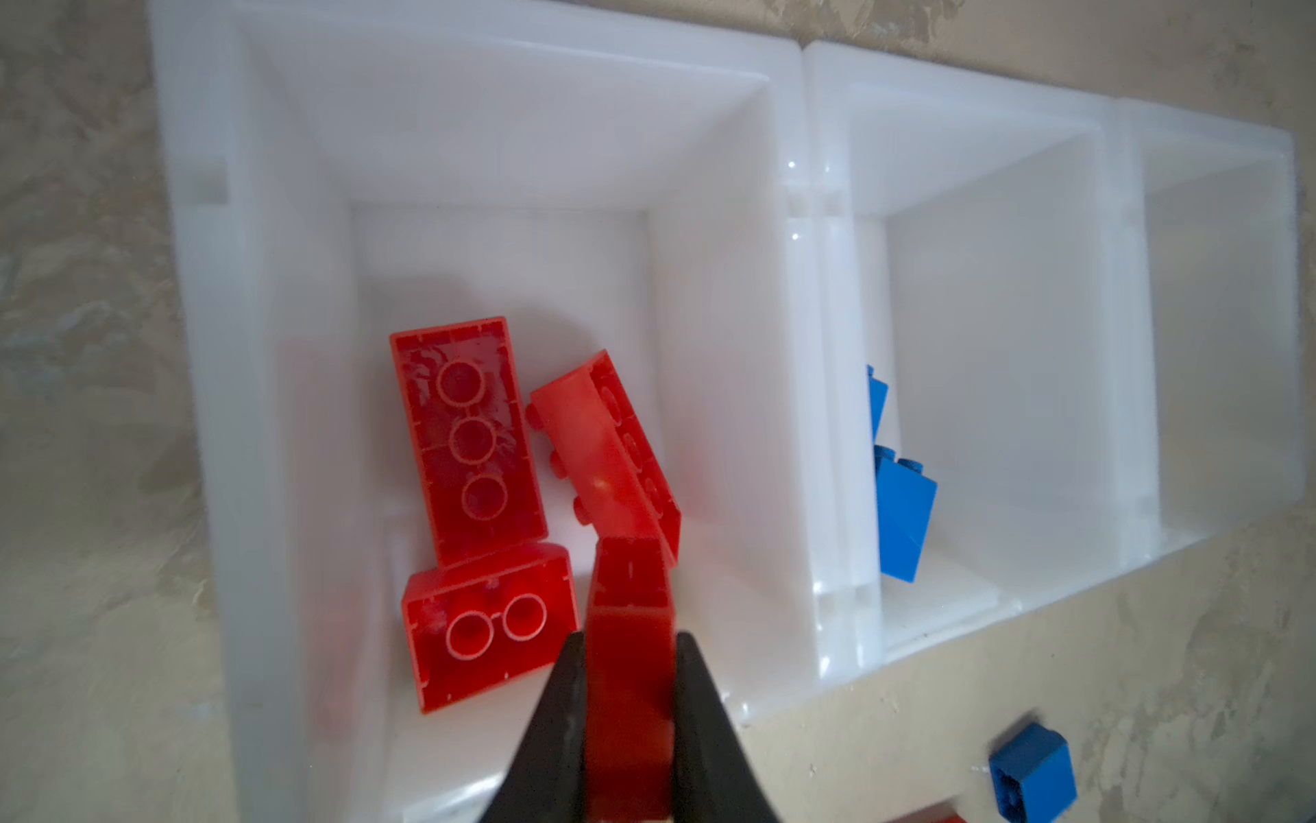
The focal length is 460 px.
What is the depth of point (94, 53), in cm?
12.6
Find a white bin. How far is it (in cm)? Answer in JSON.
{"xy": [756, 215], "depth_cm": 11.1}
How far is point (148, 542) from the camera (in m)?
0.129
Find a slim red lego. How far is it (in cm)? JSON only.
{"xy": [454, 364], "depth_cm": 13.3}
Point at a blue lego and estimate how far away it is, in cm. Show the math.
Position in the image: (1030, 767)
Edges: (993, 783), (1072, 766)
Size in the image = √((1072 − 993)² + (783 − 766)²) = 81 px
Physical size ≈ 3.9 cm
Distance from the camera = focal length × physical size ÷ size in the image = 460 × 3.9 ÷ 81 = 22.1 cm
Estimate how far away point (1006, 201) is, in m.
0.168
